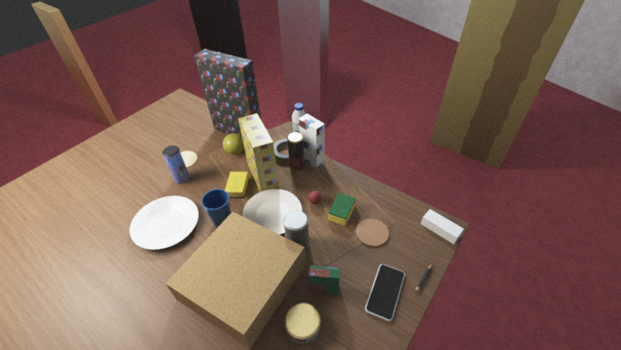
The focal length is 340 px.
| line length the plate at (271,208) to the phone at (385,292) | 0.42 m |
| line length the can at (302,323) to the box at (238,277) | 0.19 m |
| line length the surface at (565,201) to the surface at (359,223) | 1.90 m |
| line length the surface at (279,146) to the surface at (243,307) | 0.65 m |
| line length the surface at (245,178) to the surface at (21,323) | 0.68 m |
